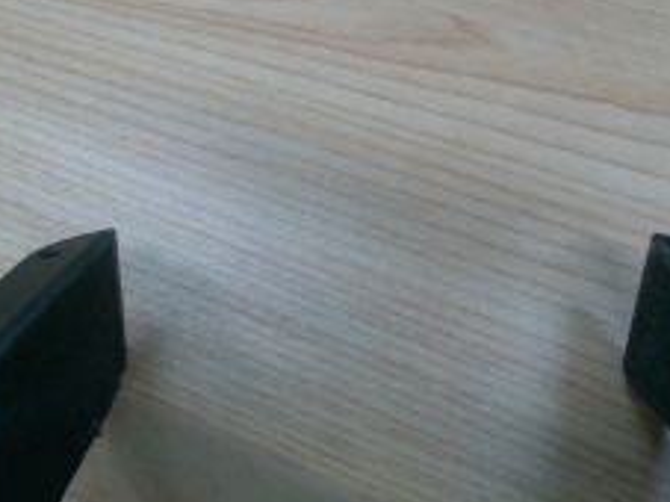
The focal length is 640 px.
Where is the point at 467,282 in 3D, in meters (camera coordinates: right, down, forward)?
(0.022, 0.005, 0.109)

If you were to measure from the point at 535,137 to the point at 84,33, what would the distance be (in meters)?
0.095

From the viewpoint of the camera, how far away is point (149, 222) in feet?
0.371

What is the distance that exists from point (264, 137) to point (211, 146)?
10mm

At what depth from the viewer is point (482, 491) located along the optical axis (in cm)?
9.4

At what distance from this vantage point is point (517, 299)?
108mm

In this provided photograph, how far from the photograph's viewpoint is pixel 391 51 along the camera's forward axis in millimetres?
133

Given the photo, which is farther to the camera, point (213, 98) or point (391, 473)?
point (213, 98)

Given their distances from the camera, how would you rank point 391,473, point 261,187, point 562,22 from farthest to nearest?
point 562,22
point 261,187
point 391,473

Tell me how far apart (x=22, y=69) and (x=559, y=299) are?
113 mm

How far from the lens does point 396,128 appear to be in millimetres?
124

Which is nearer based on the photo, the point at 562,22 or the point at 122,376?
the point at 122,376

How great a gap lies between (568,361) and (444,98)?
0.182 feet

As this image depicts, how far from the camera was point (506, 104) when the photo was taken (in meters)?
0.127

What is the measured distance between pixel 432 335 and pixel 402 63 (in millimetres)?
58

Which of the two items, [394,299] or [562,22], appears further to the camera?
[562,22]

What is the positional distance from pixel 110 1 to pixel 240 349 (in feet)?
0.281

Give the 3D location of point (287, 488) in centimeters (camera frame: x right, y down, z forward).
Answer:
(-0.7, 3.5, 9.4)

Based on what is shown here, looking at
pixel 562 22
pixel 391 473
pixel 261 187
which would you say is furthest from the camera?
pixel 562 22

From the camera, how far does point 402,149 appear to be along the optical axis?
0.122 m

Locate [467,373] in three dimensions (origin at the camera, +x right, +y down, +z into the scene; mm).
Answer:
(21, 19, 102)

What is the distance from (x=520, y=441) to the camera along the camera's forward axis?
98 millimetres

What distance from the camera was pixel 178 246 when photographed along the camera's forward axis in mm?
111
